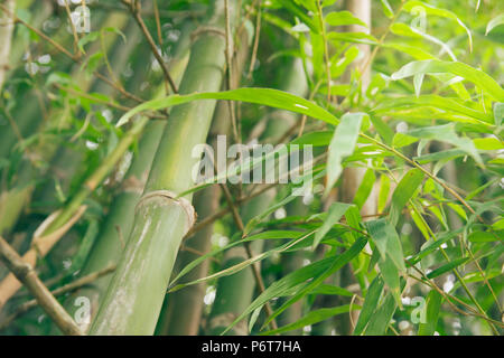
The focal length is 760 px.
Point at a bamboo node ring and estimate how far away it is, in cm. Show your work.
Position in the image: (171, 199)
Opposite edges: (145, 194), (195, 214)
Size in pixels = sqrt((195 - 145)^2 + (214 - 194)^2) = 54 px
Physical size ≈ 7.0 cm
Depth = focal length * physical size / size in pixels = 760 * 7.0 / 54 = 98.5 cm
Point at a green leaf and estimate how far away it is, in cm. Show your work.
Position in the image: (244, 97)
Opposite edges: (128, 111), (336, 120)
Size in pixels = sqrt((336 - 128)^2 + (120 - 111)^2) = 208 px
Physical size ≈ 24.0 cm
Depth = focal length * physical size / size in pixels = 760 * 24.0 / 208 = 87.7 cm
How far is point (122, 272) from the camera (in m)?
0.918
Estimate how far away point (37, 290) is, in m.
0.999
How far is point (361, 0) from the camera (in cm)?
139.5
